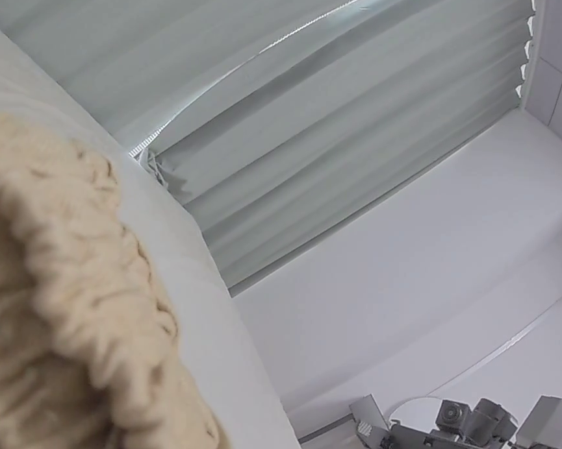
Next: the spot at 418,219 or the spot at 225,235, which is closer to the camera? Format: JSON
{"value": "spot at 225,235"}
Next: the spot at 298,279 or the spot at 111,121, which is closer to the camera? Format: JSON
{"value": "spot at 111,121"}
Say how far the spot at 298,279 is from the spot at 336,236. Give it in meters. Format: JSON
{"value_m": 0.39}
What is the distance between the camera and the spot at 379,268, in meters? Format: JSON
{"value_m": 2.24}
